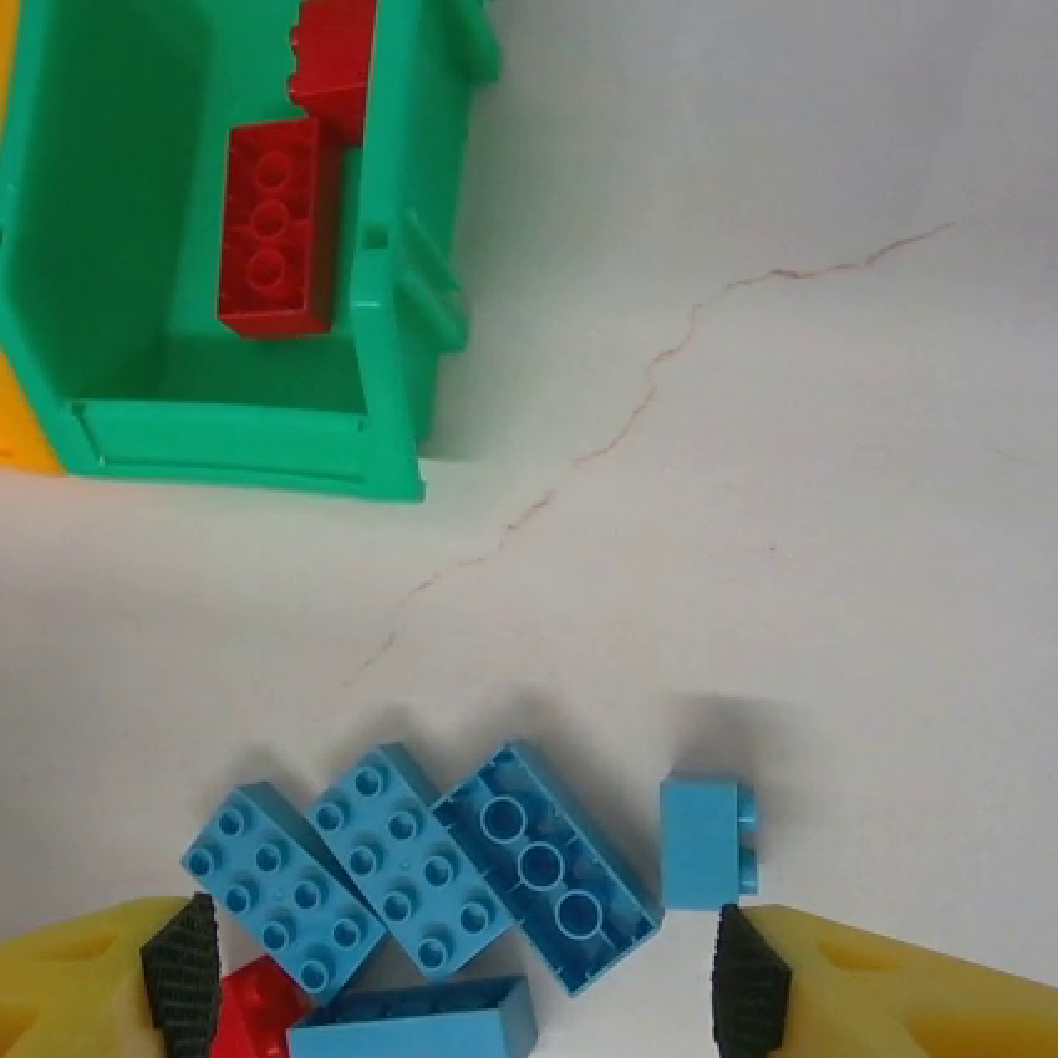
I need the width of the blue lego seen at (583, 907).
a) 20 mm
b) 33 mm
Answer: b) 33 mm
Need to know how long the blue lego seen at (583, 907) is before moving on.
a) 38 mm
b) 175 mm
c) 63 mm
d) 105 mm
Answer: c) 63 mm
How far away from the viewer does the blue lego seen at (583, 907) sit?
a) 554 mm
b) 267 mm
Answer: b) 267 mm
